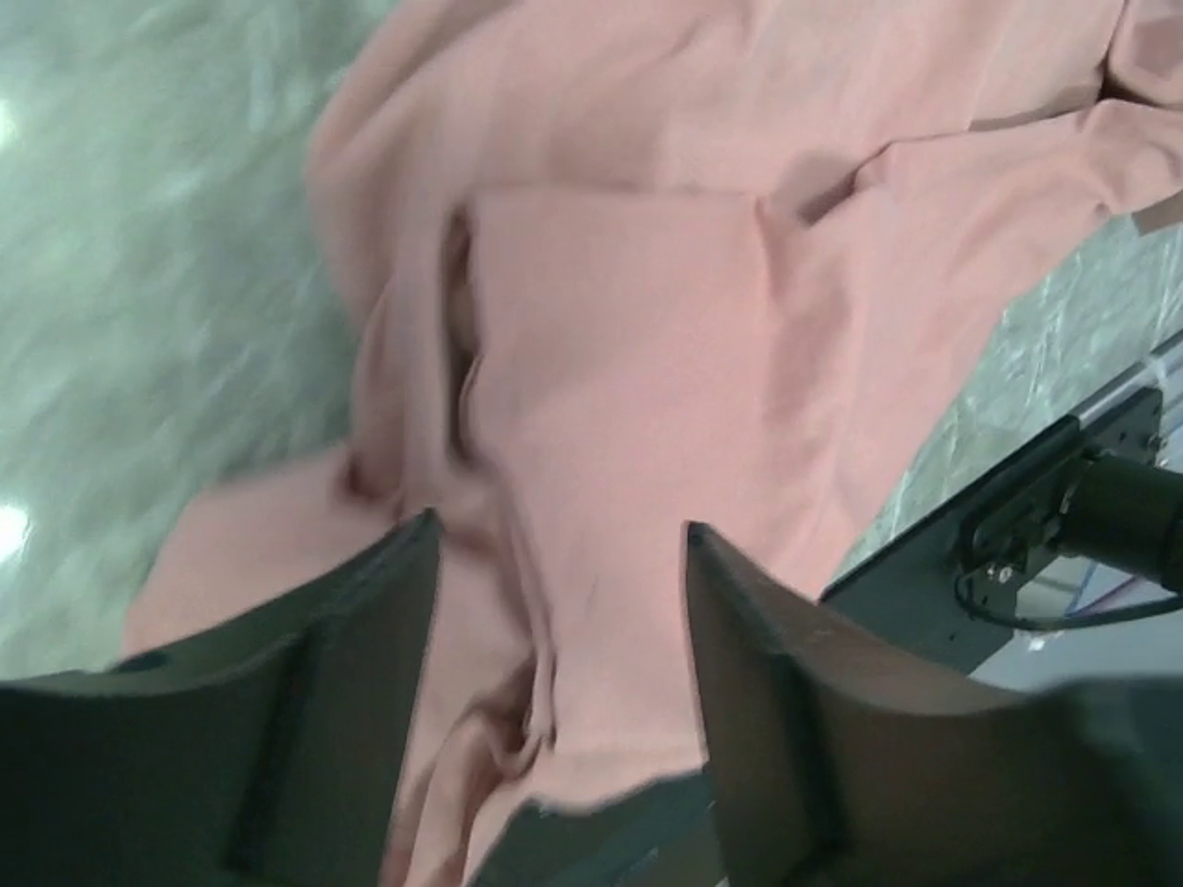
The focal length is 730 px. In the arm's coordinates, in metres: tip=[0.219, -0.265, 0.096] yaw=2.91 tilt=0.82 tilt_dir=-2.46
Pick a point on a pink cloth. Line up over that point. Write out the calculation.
Pink cloth: pixel (679, 259)
Spot straight below the gripper: (449, 463)
Error right in the picture ≈ 0.093 m
Error up in the picture ≈ 0.054 m
Picture right, in the arm's axes = (cos(yaw), sin(yaw)) = (cos(2.91), sin(2.91)) = (-0.973, 0.230)
Picture up, in the arm's axes = (-sin(yaw), cos(yaw)) = (-0.230, -0.973)
Move = error right * picture right + error up * picture up = 0.093 * (-0.973, 0.230) + 0.054 * (-0.230, -0.973) = (-0.103, -0.031) m
Target = tip + move = (0.219, -0.265) + (-0.103, -0.031) = (0.116, -0.296) m
Length of the move = sqrt((-0.103)^2 + (-0.031)^2) = 0.108 m
Lined up before moving (within 0.02 m)? 0.108 >= 0.02, so no
